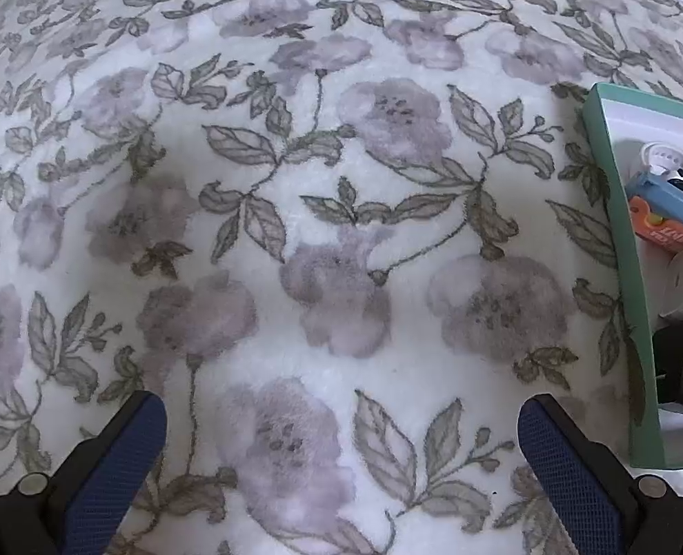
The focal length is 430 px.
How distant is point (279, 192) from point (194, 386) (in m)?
0.113

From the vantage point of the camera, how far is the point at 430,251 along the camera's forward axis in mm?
212

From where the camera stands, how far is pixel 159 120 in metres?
0.255

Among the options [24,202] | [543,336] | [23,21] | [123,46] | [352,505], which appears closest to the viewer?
[352,505]

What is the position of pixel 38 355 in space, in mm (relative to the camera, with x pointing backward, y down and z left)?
(-201, 47, 178)

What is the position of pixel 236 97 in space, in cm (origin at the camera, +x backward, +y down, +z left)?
(-25.8, -12.0, 6.9)

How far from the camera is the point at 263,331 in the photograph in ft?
0.661

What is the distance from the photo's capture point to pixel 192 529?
0.550 ft

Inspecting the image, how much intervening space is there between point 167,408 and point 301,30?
273 mm

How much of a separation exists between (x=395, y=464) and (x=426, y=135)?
0.181 metres

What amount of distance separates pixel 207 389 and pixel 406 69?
23.2 cm

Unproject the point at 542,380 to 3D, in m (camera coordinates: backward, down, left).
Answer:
(-0.186, 0.050, -0.098)

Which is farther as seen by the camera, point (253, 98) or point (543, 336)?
point (253, 98)

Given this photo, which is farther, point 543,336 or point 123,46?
point 123,46

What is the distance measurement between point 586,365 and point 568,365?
0.41 inches

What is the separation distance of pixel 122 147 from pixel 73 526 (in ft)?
0.831

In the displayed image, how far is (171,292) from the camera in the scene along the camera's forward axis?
0.211m

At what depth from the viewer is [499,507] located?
0.544 feet

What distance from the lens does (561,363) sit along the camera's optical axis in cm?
18.8

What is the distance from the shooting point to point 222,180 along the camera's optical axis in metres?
0.234

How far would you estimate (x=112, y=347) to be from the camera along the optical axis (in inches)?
7.93

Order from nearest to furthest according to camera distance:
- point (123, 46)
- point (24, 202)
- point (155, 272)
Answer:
point (155, 272) < point (24, 202) < point (123, 46)

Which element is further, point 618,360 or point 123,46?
point 123,46
